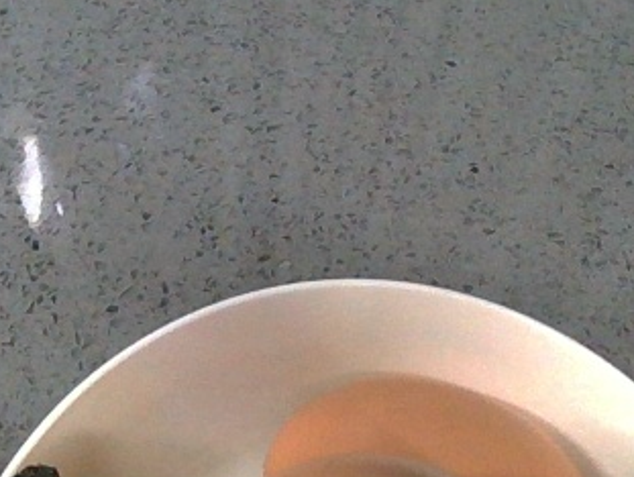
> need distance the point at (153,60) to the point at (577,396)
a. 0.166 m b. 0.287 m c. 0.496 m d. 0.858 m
a
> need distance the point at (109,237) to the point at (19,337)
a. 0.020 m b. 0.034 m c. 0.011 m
b
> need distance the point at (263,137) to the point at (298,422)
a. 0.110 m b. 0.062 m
a
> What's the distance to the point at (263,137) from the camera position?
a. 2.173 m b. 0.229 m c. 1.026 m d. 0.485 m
b
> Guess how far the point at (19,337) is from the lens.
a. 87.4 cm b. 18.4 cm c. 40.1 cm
b
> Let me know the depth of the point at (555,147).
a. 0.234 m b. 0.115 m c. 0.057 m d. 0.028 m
a
